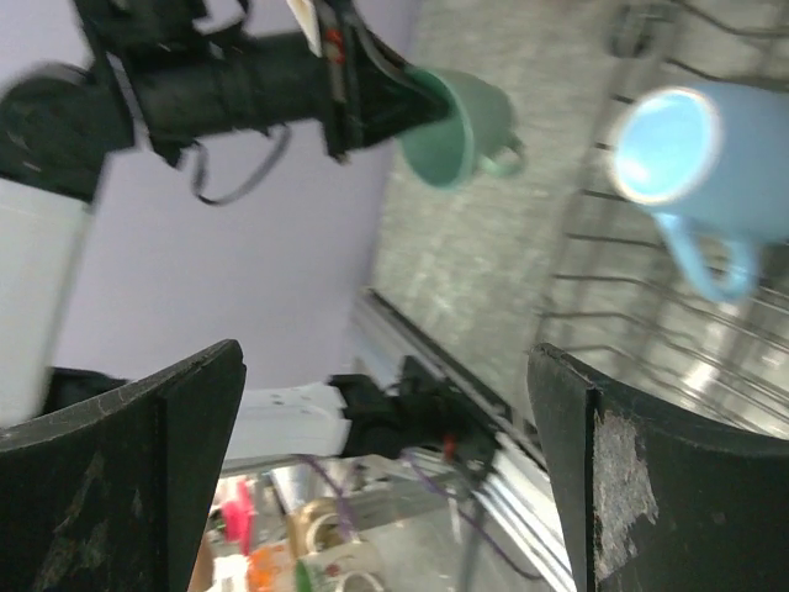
Q1. Along the direction of approach, how far does the light blue cup lie ahead of the tips?
A: 7 cm B: 11 cm
A1. B

Q2. Check whether the dish rack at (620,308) sits less than 50 cm away from the jaw tips.
A: No B: Yes
A2. B

Q3. How far to the left or right of where the gripper is pointing is the mint green mug at (472,141)?
A: 5 cm right B: 5 cm left
A3. A

Q4. how far forward along the gripper's pointing direction is the mint green mug at (472,141) relative to the finger tips
A: 18 cm B: 33 cm
A4. A

